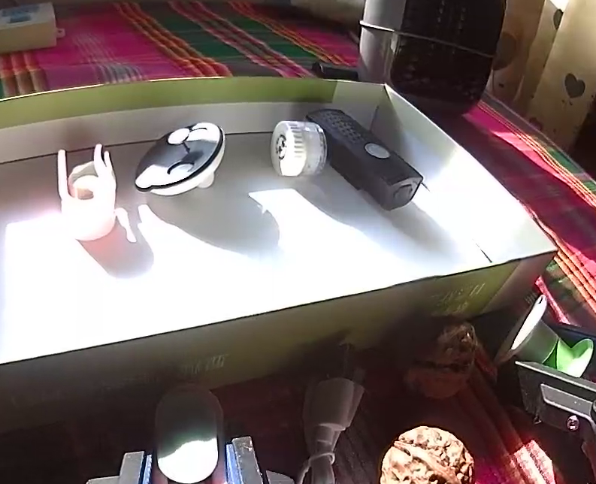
distance camera the surface at x=204, y=286
Use centimetres. 16.4 centimetres
distance camera the surface at x=120, y=399
Use centimetres. 11.3 centimetres
distance camera the surface at x=316, y=154
Use centimetres. 22.0 centimetres
distance camera the surface at x=237, y=466
Use centimetres. 9.2 centimetres
